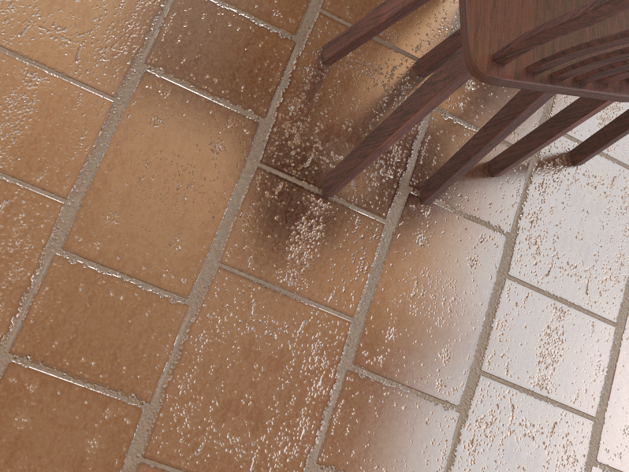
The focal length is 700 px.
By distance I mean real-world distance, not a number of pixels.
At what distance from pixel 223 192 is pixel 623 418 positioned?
1.39 m

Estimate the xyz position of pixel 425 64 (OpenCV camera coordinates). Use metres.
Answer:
(0.33, -0.51, 2.07)

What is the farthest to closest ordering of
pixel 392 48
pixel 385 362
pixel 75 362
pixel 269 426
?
pixel 392 48 → pixel 385 362 → pixel 269 426 → pixel 75 362

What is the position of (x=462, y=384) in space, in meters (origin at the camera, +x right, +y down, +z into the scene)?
(0.42, 0.42, 2.00)

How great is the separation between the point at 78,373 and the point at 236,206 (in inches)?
22.9

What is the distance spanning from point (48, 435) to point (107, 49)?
0.99 metres

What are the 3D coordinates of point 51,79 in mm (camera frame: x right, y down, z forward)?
(-677, -404, 1788)

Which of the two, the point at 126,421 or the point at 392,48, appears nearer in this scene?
the point at 126,421

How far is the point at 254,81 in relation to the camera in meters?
1.96

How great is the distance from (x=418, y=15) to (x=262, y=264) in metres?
0.93

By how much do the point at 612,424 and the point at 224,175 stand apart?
1.38 meters

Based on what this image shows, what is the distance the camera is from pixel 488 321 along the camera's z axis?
2.06 meters

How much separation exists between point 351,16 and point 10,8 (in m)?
0.95

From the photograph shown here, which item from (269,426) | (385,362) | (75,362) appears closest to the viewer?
(75,362)

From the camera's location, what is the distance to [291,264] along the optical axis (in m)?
1.90

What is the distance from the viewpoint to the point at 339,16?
2.08 metres

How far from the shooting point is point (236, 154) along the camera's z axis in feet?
6.26

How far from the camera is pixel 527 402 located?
2.05m

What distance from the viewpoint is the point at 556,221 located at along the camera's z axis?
86.2 inches

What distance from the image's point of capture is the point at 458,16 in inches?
86.8

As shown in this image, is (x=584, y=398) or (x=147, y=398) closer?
(x=147, y=398)

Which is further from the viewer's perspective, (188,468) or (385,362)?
(385,362)

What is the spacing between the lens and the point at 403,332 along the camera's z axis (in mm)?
1972
